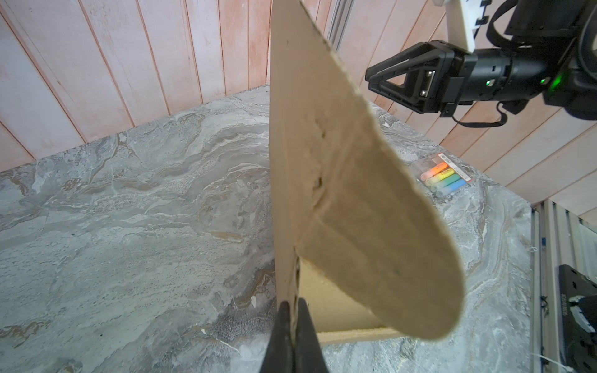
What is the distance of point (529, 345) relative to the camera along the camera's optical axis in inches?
12.24

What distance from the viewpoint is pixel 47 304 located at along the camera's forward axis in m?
0.226

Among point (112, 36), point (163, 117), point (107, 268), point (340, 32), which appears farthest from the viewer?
point (340, 32)

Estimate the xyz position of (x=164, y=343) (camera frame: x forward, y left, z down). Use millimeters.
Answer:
(227, 140, 154)

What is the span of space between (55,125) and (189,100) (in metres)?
0.214

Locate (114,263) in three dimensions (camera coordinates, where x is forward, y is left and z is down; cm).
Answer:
(26.1, 22.2, 8.2)

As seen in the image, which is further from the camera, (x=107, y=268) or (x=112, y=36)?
(x=112, y=36)

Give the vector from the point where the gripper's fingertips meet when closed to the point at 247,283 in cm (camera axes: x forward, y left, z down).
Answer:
(18.5, 5.8, 6.3)

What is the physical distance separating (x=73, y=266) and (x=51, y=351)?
8.1cm

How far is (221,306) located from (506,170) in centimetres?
77.6

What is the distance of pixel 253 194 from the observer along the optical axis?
0.364 meters

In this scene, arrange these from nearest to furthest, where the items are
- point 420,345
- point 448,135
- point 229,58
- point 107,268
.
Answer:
point 107,268, point 420,345, point 229,58, point 448,135

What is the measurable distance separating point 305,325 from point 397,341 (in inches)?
10.93

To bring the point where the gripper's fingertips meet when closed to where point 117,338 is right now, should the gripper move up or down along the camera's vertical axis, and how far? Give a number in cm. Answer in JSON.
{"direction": "down", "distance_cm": 9.4}

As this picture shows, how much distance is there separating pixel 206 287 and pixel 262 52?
518mm

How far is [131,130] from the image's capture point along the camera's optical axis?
38.8 cm

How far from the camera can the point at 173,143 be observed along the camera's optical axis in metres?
0.393

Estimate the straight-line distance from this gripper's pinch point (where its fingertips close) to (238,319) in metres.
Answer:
0.196

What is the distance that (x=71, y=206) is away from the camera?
29.0cm

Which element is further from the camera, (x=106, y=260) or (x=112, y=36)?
(x=112, y=36)

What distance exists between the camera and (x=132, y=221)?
0.968 feet

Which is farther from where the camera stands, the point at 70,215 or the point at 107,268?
the point at 70,215

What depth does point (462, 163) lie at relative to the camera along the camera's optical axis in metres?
0.562

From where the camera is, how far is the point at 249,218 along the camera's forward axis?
1.100 feet

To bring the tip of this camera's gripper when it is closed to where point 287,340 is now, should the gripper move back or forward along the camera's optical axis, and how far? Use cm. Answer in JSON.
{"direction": "back", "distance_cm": 2.4}

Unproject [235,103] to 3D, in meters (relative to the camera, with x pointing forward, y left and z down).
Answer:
(0.501, 0.137, -0.198)

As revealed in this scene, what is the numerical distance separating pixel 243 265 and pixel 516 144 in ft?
2.382
